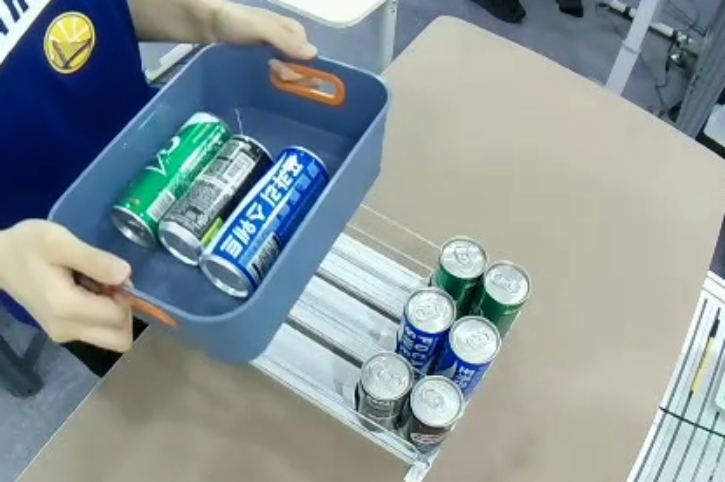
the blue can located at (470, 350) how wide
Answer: Approximately 1.8in
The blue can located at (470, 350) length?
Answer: Approximately 2.8in
